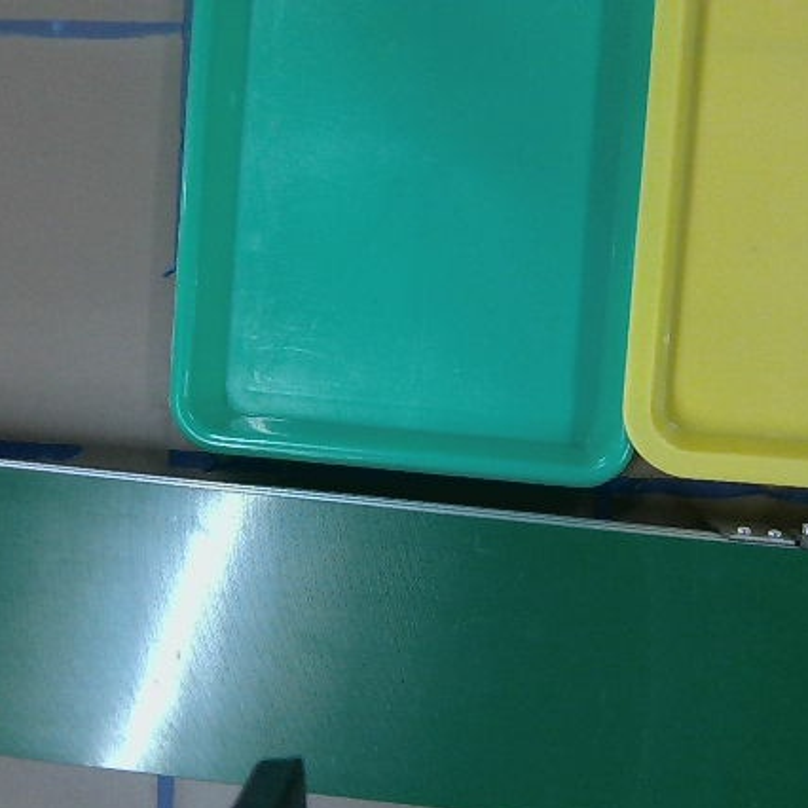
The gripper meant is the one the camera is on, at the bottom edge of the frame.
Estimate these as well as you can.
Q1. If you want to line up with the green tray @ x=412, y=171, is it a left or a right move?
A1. Left.

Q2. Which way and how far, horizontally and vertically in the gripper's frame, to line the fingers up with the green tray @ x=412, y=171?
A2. 6.2 cm to the left, 17.6 cm up.

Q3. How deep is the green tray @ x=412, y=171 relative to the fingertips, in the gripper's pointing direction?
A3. Approx. 34.3 cm.

